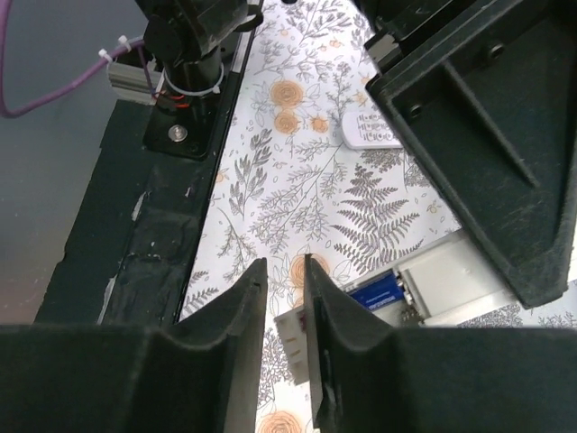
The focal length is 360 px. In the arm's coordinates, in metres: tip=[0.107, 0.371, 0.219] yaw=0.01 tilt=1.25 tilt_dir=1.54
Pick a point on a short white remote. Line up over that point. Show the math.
Short white remote: pixel (365, 128)
Where the gripper would land: (261, 319)
Error right in the image: about 0.109 m
Error up in the image: about 0.207 m
Image right, in the arm's axes = (cos(yaw), sin(yaw)) = (cos(0.01), sin(0.01)) = (1.000, 0.010)
Image up, in the arm's axes = (-sin(yaw), cos(yaw)) = (-0.010, 1.000)
Move = error right * image right + error up * image up = 0.109 * (1.000, 0.010) + 0.207 * (-0.010, 1.000) = (0.107, 0.208) m
Goal = tip + move = (0.107, 0.371) + (0.107, 0.208) = (0.214, 0.579) m
Length of the move = sqrt(0.107^2 + 0.208^2) = 0.234 m
Lined up before moving (within 0.02 m)? 0.234 >= 0.02, so no
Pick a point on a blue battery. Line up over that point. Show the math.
Blue battery: pixel (381, 292)
Where the gripper would land: (261, 319)
Error right in the image: about 0.034 m
Error up in the image: about -0.013 m, after correcting for the viewing angle (in raw pixels, the point is above the landing spot)
Image right, in the arm's axes = (cos(yaw), sin(yaw)) = (cos(0.01), sin(0.01)) = (1.000, 0.010)
Image up, in the arm's axes = (-sin(yaw), cos(yaw)) = (-0.010, 1.000)
Move = error right * image right + error up * image up = 0.034 * (1.000, 0.010) + (-0.013) * (-0.010, 1.000) = (0.034, -0.013) m
Goal = tip + move = (0.107, 0.371) + (0.034, -0.013) = (0.141, 0.358) m
Length of the move = sqrt(0.034^2 + (-0.013)^2) = 0.036 m
Lined up before moving (within 0.02 m)? 0.036 >= 0.02, so no
